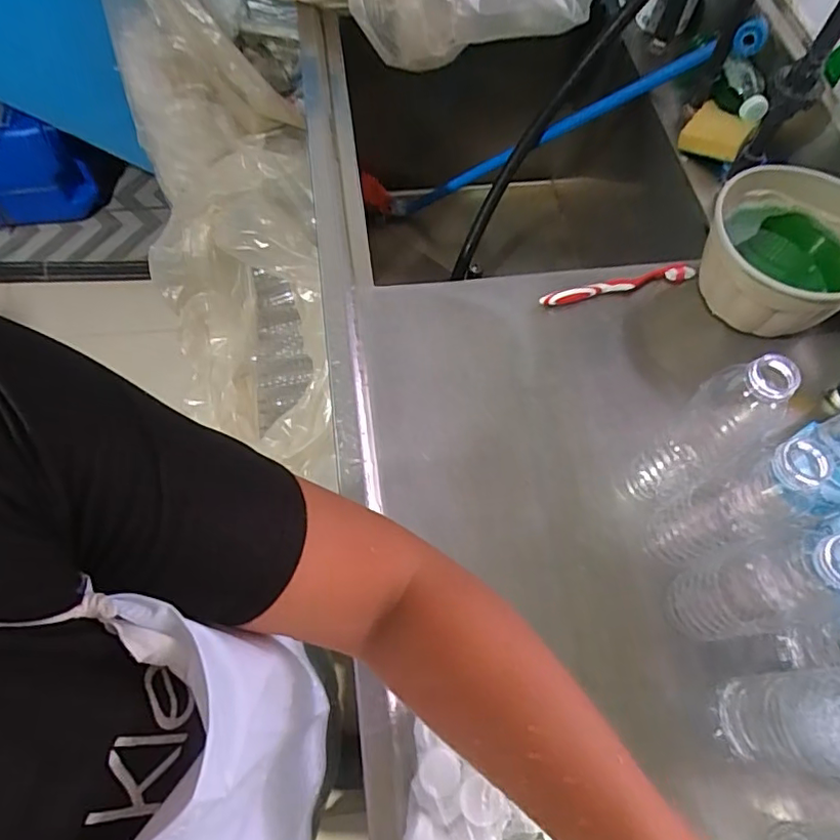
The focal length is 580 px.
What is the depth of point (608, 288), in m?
0.648
